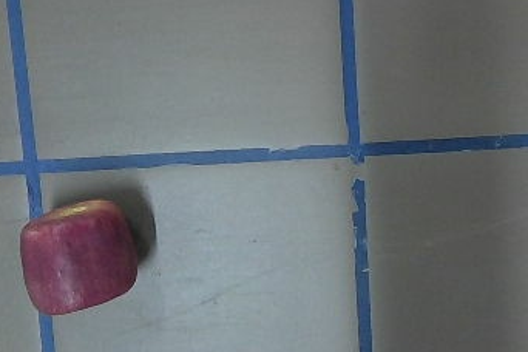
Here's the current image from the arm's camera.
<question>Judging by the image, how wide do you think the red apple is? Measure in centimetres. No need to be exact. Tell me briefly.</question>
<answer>Around 8 centimetres across.</answer>
